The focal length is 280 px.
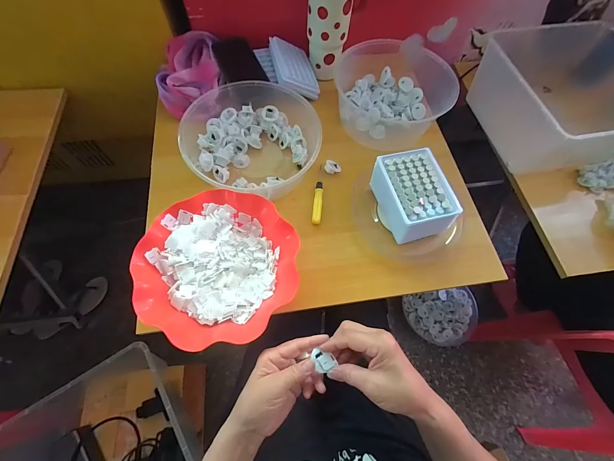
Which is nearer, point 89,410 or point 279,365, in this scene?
point 279,365

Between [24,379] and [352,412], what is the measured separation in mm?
1146

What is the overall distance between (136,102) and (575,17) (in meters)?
1.225

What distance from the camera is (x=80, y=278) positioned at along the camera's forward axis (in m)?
0.956

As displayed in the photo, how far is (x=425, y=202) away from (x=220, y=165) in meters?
0.359

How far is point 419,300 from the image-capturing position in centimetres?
92.2

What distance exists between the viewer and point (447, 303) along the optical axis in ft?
2.997

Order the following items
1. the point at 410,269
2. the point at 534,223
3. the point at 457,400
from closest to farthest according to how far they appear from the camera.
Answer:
1. the point at 410,269
2. the point at 534,223
3. the point at 457,400

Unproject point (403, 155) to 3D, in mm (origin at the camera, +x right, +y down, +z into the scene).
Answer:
(163, -128, 471)

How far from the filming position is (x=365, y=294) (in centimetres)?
45.0

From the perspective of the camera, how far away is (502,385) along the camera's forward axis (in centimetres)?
91.6

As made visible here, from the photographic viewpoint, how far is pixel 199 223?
421 millimetres

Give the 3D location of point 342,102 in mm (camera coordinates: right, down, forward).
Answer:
(74, -269, 583)

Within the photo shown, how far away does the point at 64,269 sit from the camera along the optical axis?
0.943 meters

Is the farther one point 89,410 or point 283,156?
point 89,410

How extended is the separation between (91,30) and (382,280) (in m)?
0.957

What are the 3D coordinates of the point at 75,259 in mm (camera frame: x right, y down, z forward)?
(-797, 99, 953)

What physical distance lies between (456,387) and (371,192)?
80.3 cm

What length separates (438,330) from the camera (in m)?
0.903

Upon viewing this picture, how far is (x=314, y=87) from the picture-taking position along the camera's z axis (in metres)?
0.594

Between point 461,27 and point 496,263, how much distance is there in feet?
1.920

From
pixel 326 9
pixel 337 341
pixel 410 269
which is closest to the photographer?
pixel 337 341

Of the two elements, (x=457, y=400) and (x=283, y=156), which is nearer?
(x=283, y=156)
